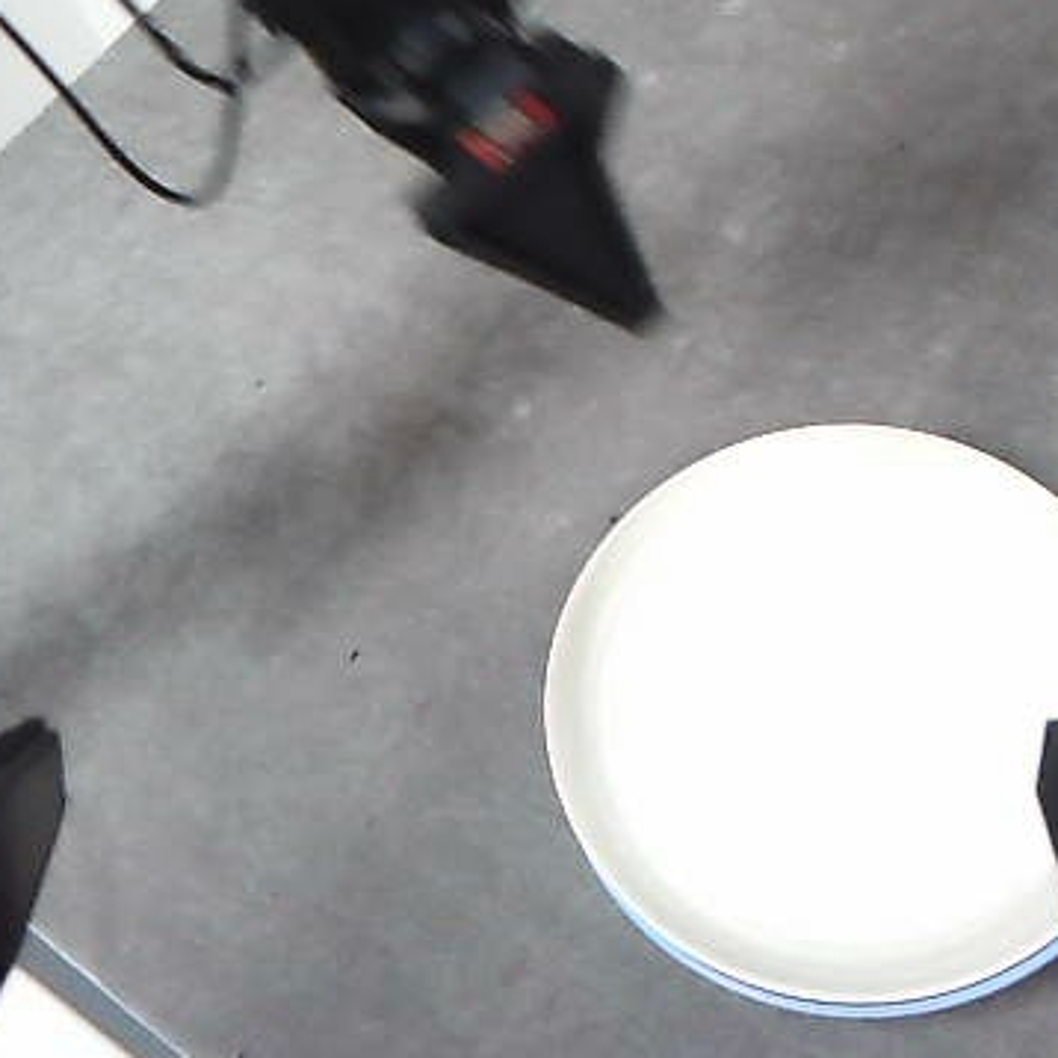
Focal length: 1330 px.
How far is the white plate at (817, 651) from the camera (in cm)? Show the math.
Real size ≈ 20.8 cm
Edge pixels: (716, 976), (977, 452)
Apparent size = √((977 - 716)² + (976 - 452)²) = 585 px
Distance = focal length × real size / apparent size = 1330 × 20.8 / 585 = 47.3 cm
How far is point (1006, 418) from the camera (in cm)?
52.6
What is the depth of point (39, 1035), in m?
0.497
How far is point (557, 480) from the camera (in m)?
0.571
